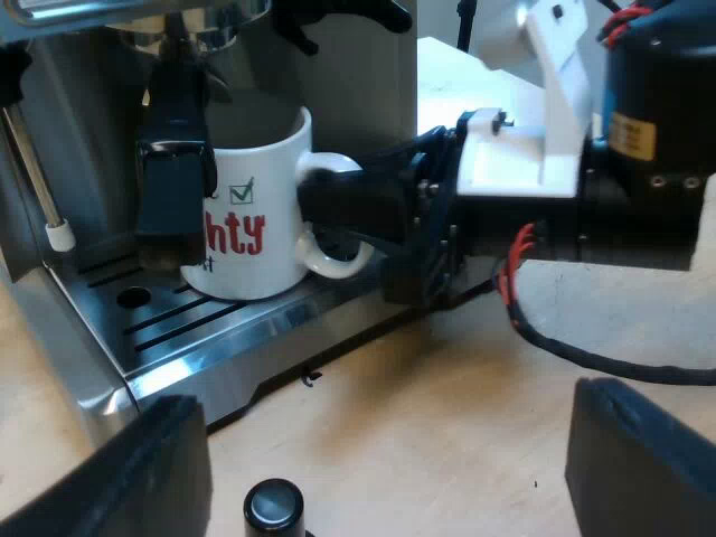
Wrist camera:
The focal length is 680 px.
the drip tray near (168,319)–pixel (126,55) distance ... 14 cm
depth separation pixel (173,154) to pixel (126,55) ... 12 cm
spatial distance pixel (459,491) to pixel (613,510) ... 27 cm
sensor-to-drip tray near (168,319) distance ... 37 cm
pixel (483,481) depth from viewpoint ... 37 cm
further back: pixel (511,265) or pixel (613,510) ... pixel (511,265)
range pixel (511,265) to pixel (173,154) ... 16 cm
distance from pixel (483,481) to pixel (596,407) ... 28 cm
